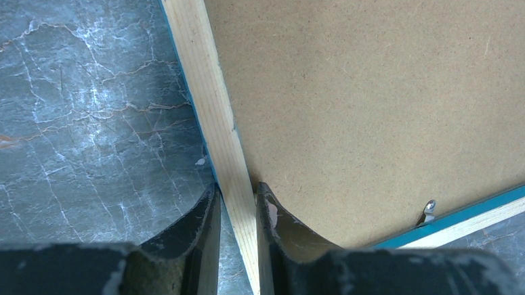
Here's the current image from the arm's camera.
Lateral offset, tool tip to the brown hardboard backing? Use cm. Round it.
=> Right: 7 centimeters.
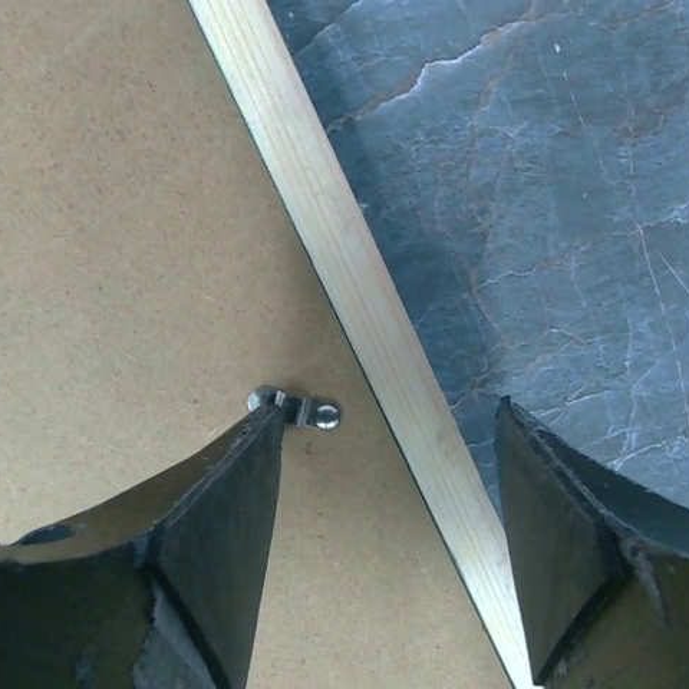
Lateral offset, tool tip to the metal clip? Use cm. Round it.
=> Left: 2 centimeters.
